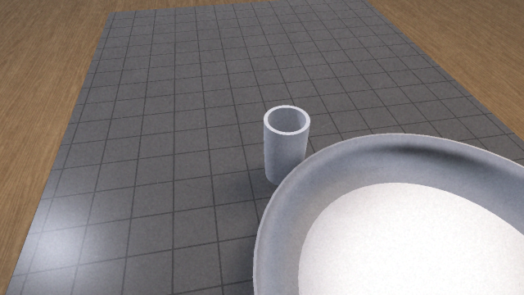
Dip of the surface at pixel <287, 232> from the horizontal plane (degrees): 33
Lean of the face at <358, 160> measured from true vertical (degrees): 47
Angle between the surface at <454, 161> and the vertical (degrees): 39
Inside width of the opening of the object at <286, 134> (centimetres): 3.3
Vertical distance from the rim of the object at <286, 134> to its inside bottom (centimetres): 6.7
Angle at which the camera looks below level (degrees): 44
